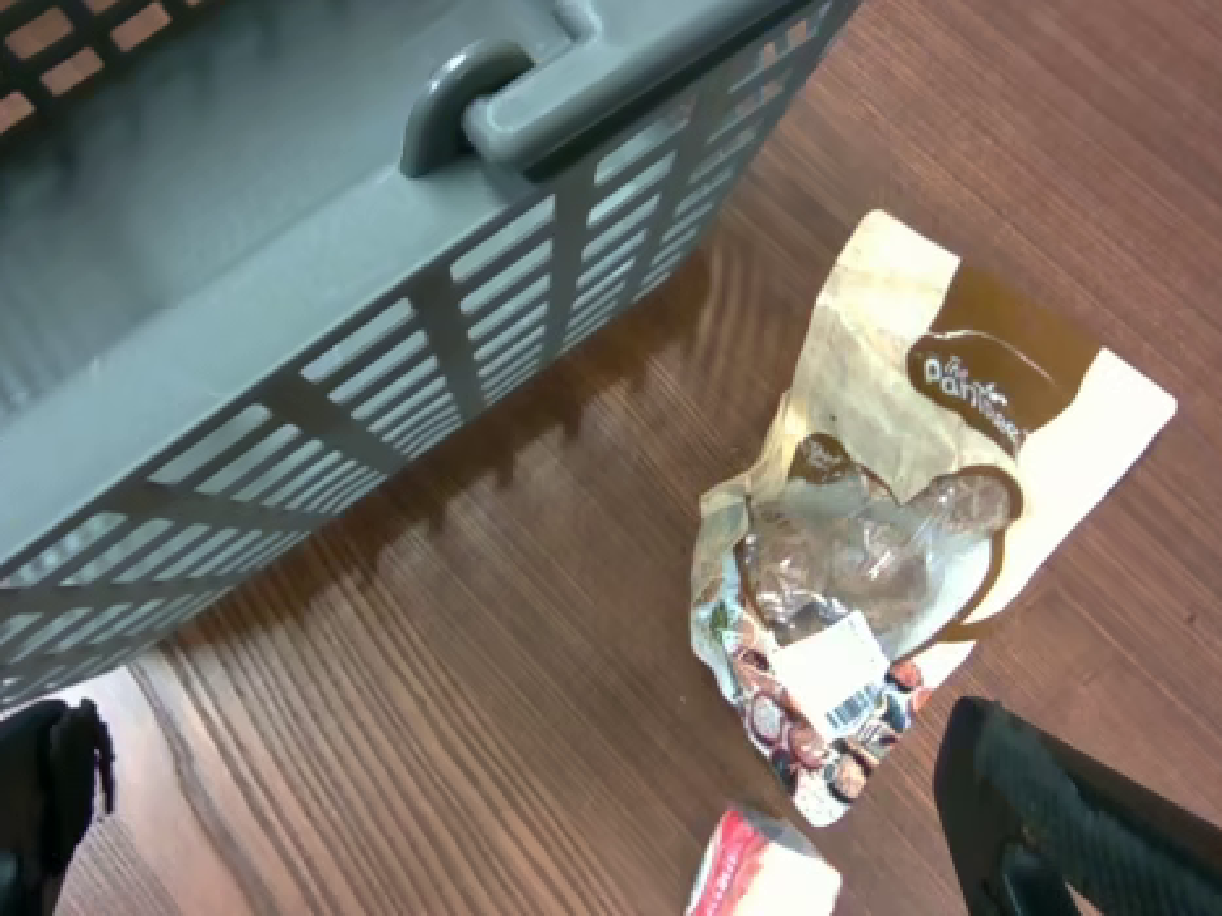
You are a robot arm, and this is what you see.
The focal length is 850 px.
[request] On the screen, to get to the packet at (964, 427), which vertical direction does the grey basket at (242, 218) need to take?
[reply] down
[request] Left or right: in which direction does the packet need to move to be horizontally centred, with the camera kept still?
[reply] left
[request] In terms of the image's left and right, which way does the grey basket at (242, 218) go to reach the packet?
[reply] right
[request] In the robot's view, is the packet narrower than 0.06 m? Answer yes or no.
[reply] no
